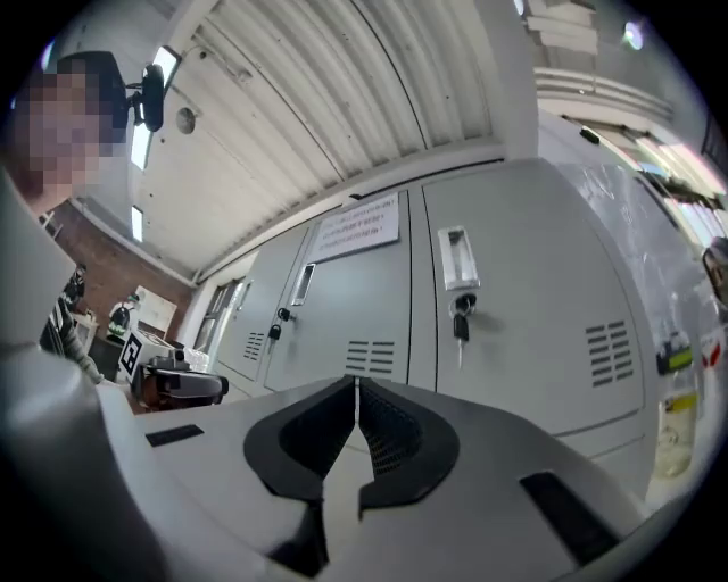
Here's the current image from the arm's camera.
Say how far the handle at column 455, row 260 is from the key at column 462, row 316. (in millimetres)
85 mm.
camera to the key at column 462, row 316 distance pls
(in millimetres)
167 mm.
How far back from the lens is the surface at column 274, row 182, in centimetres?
138.7 cm.
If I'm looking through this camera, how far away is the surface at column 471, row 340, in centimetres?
16.4 cm.
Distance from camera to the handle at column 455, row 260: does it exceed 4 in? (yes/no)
Yes.
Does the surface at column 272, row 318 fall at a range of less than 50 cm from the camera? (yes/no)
Yes.
